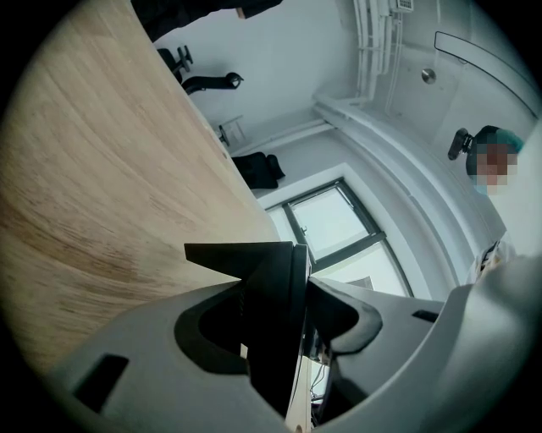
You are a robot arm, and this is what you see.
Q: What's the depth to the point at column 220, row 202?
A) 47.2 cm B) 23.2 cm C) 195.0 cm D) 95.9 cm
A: B) 23.2 cm
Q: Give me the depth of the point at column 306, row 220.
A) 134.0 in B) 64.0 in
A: B) 64.0 in
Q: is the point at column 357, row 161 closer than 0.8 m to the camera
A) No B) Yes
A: A) No
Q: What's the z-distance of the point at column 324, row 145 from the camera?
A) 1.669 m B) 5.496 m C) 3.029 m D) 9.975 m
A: A) 1.669 m
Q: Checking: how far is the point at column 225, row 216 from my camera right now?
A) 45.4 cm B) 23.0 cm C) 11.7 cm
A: B) 23.0 cm
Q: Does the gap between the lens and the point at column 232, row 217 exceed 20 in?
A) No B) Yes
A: A) No
